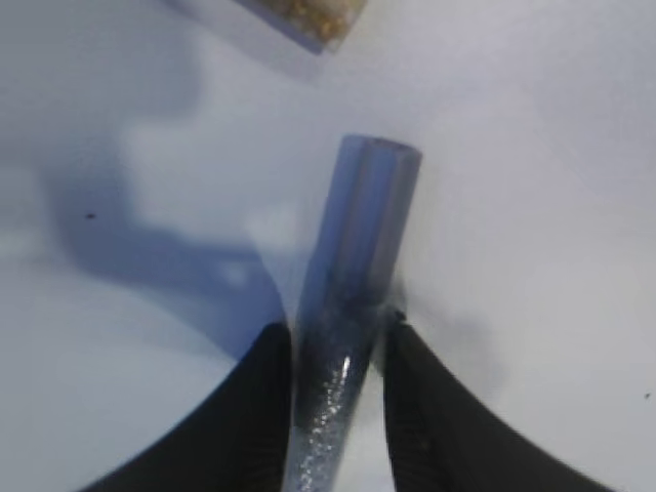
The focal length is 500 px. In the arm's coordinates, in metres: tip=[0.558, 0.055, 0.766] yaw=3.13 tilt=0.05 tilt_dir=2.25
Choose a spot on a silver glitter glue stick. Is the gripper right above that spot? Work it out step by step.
Silver glitter glue stick: pixel (354, 297)
Going straight down, the gripper lands at: (337, 361)
Gap right in the picture: about 0.003 m
Gap up in the picture: about 0.024 m
Picture right, in the arm's axes = (cos(yaw), sin(yaw)) = (cos(3.13), sin(3.13)) = (-1.000, 0.012)
Picture up, in the arm's axes = (-sin(yaw), cos(yaw)) = (-0.012, -1.000)
Move = gap right * picture right + gap up * picture up = 0.003 * (-1.000, 0.012) + 0.024 * (-0.012, -1.000) = (-0.003, -0.024) m
Target = tip + move = (0.558, 0.055) + (-0.003, -0.024) = (0.555, 0.031) m
Distance to move = sqrt((-0.003)^2 + (-0.024)^2) = 0.024 m
Lined up (within 0.02 m)? 0.024 >= 0.02, so no
